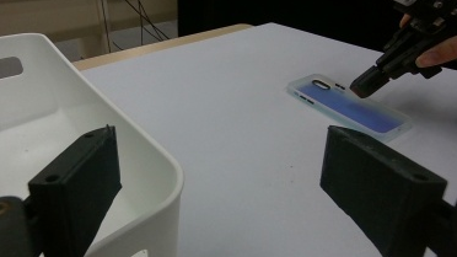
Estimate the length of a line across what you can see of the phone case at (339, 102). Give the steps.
Real span ≈ 15.8 cm
Edge pixels: (294, 81), (401, 133)
Span in pixels = √((401 - 294)² + (133 - 81)²) = 119 px
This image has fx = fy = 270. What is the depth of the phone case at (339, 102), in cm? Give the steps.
Depth = focal length · real span / span in pixels = 270 · 15.8 / 119 = 35.8 cm
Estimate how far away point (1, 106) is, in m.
0.286
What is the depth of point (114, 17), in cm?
158.7
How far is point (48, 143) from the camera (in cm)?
28.0
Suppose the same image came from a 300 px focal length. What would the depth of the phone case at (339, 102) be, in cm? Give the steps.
Depth = focal length · real span / span in pixels = 300 · 15.8 / 119 = 39.8 cm
